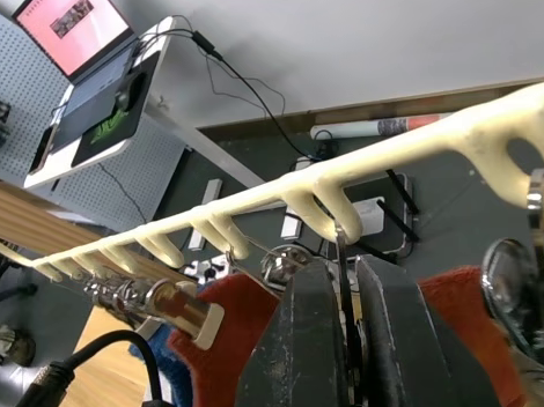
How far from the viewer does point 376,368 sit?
0.07 meters

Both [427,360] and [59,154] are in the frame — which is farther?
[59,154]

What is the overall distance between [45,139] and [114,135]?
18.47 inches

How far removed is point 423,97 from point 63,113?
1.05 metres

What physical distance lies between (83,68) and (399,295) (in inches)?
58.35

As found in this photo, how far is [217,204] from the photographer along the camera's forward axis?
0.14 metres

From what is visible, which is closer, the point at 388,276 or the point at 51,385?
the point at 388,276

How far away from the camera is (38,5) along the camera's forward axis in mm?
1297

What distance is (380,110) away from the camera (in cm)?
135.8

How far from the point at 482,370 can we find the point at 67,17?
4.758 feet

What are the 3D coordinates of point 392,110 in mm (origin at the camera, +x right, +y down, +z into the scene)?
(362, -277, 1335)

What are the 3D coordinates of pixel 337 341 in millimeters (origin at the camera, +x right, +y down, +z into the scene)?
(10, 21, 67)

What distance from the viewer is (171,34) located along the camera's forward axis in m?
1.14

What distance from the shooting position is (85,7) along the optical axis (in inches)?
48.49

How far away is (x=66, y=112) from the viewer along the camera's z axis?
1381 millimetres

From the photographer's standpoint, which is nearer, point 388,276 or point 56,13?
point 388,276

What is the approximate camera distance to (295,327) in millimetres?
69

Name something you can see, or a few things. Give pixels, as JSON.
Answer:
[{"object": "clip", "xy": [342, 253]}]
